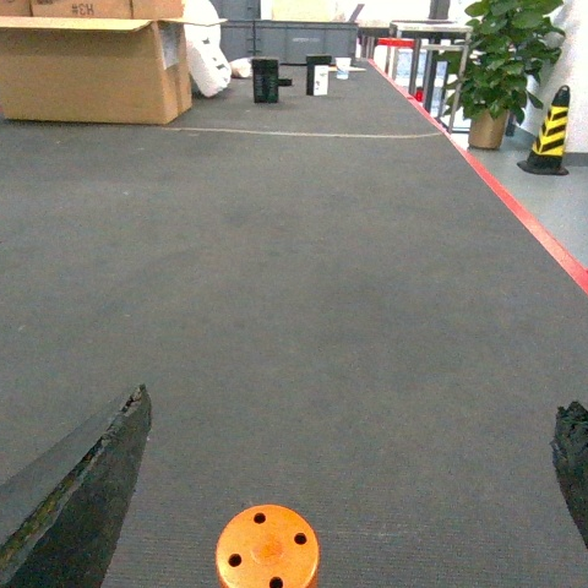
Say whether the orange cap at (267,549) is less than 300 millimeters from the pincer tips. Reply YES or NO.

YES.

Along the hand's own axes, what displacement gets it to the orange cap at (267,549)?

18 millimeters left / 134 millimeters down / 56 millimeters forward.

